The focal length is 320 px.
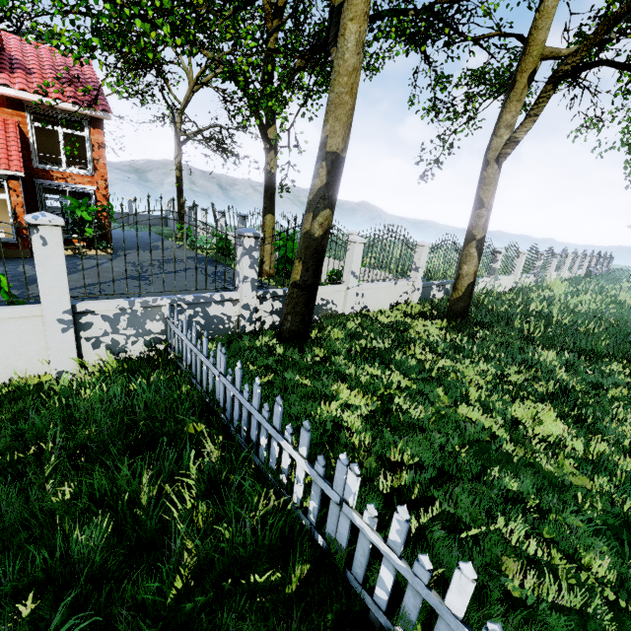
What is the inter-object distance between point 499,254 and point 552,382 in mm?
10246

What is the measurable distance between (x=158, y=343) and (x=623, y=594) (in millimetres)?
6824

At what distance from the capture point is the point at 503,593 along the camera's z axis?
2.77m

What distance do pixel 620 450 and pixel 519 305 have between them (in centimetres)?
1000

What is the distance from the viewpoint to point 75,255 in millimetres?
14508

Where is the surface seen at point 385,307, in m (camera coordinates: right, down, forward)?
(2.36, -0.28, 10.58)

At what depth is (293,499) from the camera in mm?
3182

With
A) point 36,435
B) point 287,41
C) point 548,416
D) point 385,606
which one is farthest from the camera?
point 287,41

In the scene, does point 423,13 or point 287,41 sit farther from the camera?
point 287,41

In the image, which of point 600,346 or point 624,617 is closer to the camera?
point 624,617

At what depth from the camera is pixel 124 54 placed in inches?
427

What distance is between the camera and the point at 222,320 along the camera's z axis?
270 inches

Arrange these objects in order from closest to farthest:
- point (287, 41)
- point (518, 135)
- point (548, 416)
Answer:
point (548, 416)
point (518, 135)
point (287, 41)

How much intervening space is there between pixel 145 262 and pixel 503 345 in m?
14.8

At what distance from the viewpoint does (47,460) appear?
11.3 feet

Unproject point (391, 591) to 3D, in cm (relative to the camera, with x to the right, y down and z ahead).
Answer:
(58, 211, 241)

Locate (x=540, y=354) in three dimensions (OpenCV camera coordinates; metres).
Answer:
(5.32, 0.92, 7.46)

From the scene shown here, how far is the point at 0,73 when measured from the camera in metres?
12.5

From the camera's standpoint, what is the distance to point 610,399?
5.76 metres

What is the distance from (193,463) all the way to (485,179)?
909cm

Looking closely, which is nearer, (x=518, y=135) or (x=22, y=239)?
(x=518, y=135)

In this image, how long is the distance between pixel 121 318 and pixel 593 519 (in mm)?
7032

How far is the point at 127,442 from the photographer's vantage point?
3762 mm
